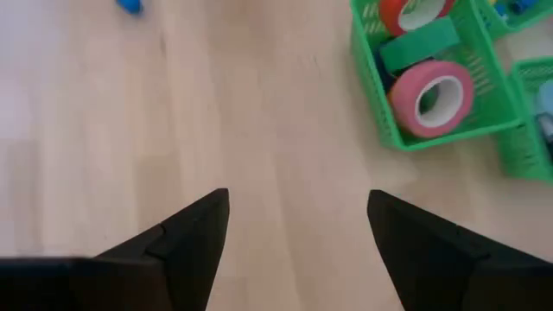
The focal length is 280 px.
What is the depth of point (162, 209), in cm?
27.8
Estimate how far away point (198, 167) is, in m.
0.286
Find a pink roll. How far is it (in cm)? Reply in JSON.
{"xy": [429, 124], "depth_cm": 24.3}
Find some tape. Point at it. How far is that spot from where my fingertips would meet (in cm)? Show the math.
Where the fingertips would meet: at (303, 203), depth ~ 10.9 cm
Tape: at (430, 39), depth ~ 22.6 cm
Forward = object depth - fingertip depth = 22.6 - 10.9 = 11.7 cm
Right of the fingertips ~ 11.6 cm
Down from the fingertips ~ -11.4 cm
Distance = sqrt(forward**2 + right**2 + down**2) = sqrt(11.7**2 + 11.6**2 + (-11.4)**2) = 20.0 cm
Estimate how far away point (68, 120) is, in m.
0.292
